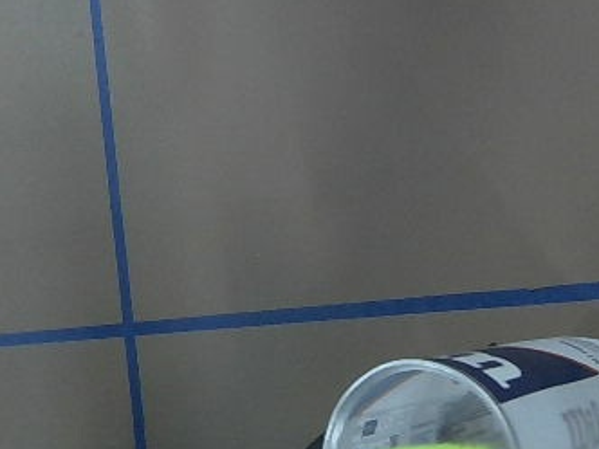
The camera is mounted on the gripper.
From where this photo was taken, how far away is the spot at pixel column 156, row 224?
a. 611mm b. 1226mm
a. 611mm
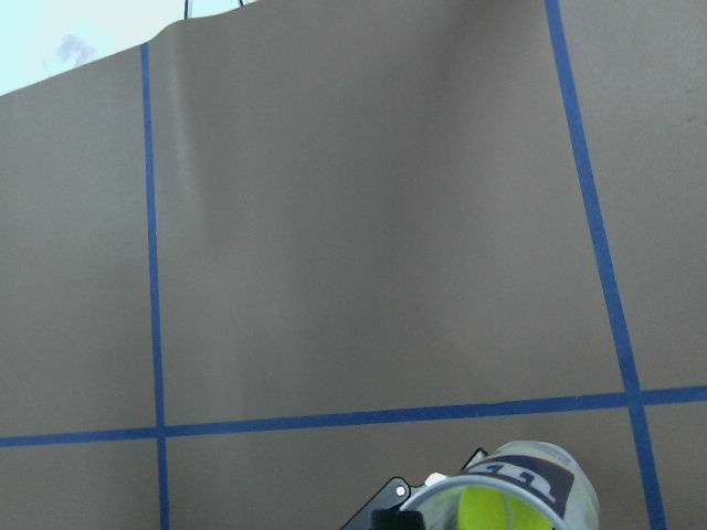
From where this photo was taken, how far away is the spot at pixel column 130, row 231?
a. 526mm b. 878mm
a. 526mm
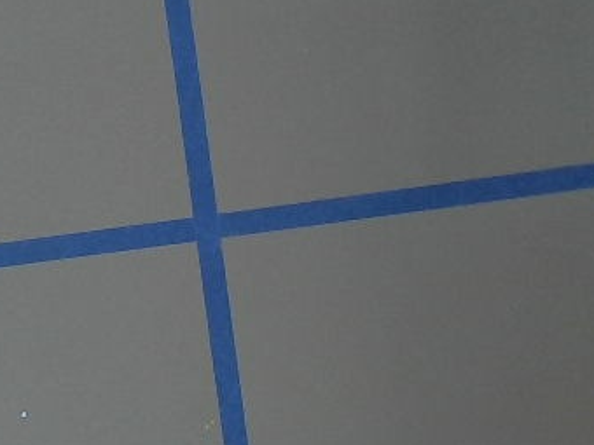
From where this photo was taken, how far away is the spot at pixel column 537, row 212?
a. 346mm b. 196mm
a. 346mm
